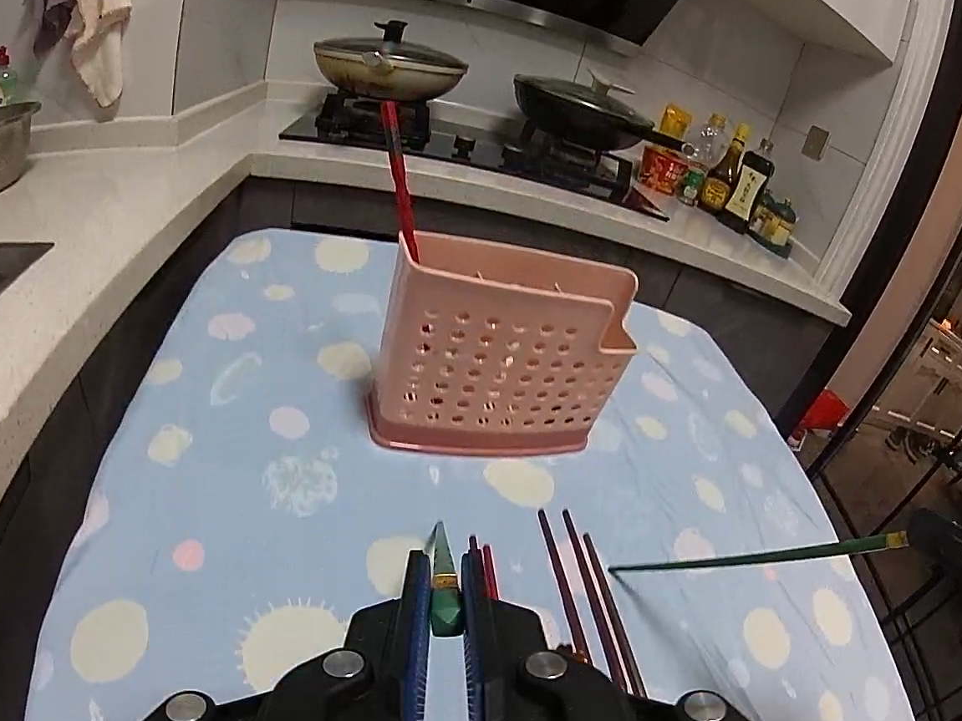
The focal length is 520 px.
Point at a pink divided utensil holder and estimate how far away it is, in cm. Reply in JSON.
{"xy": [506, 349], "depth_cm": 33.0}
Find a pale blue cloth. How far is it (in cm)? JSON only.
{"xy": [246, 512], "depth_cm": 30.4}
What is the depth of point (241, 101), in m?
0.89
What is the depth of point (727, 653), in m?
0.31
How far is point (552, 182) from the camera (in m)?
0.85
